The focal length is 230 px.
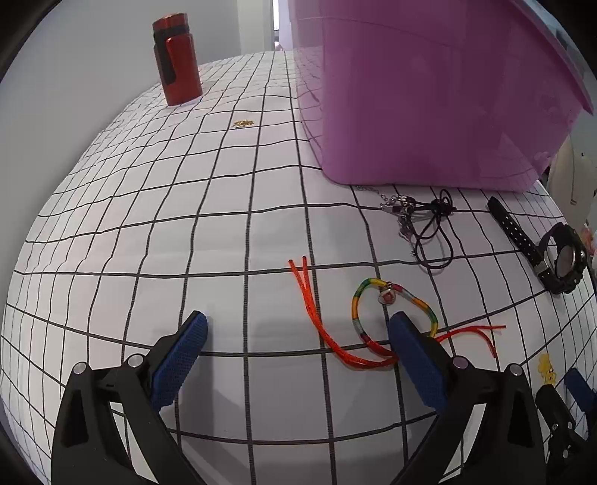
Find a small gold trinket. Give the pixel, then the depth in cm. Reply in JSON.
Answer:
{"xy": [243, 123], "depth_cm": 23.6}

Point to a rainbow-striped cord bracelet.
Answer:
(358, 309)

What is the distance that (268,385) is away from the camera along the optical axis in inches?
3.77

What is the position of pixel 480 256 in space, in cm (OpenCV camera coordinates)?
(14.1, 0.6, 13.6)

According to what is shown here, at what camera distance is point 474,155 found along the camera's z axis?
136 millimetres

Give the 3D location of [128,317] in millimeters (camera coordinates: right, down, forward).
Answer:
(-107, 43, 110)

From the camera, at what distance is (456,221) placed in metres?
0.15

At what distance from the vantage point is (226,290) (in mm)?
124

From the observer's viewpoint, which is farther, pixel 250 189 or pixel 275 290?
pixel 250 189

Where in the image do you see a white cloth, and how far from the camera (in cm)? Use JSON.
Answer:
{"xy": [224, 224], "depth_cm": 15.0}

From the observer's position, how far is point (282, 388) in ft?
0.31

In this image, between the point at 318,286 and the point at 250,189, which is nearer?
the point at 318,286

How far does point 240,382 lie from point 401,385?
8.1cm

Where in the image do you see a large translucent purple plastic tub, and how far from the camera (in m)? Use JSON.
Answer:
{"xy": [429, 112], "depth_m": 0.106}

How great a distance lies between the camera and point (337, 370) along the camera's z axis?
0.10m

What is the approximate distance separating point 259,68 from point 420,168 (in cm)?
50.2

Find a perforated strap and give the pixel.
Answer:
[513,231]

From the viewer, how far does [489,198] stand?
0.17 m

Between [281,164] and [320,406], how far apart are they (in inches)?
6.94

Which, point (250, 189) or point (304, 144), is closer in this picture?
point (250, 189)

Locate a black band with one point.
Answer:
[165, 56]

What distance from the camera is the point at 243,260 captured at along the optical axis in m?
0.13

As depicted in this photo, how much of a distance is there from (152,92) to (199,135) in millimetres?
429
